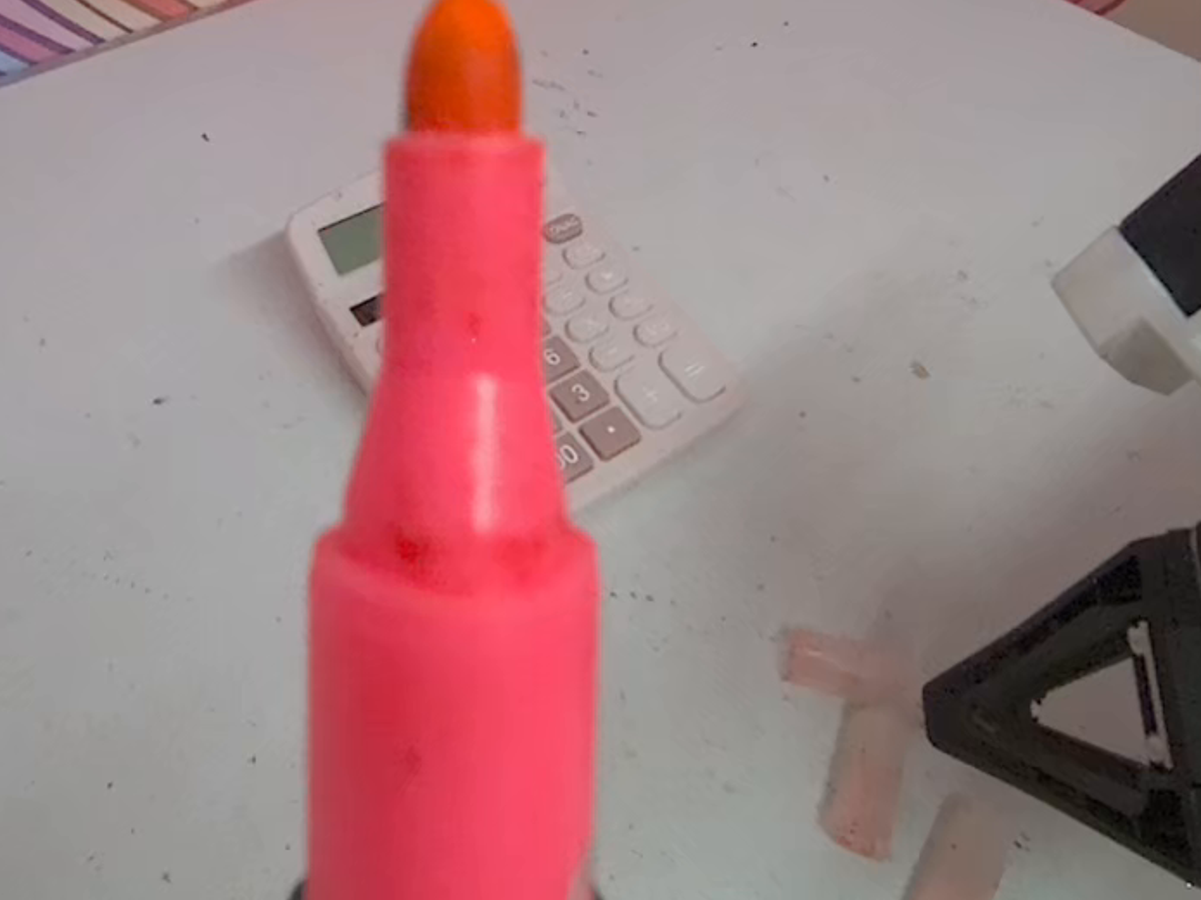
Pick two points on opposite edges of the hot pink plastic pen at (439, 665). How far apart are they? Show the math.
Real span ≈ 1.4 cm
Endpoints: (311, 663), (594, 668)
Span in pixels = √((594 - 311)² + (668 - 663)²) = 283 px
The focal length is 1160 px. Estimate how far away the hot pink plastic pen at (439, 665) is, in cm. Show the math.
Distance from the camera = focal length · real span / span in pixels = 1160 · 1.4 / 283 = 5.7 cm
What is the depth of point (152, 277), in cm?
46.8
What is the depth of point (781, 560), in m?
0.381
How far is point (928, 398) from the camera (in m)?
0.436
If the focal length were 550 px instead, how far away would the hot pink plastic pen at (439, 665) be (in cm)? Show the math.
Distance from the camera = focal length · real span / span in pixels = 550 · 1.4 / 283 = 2.7 cm
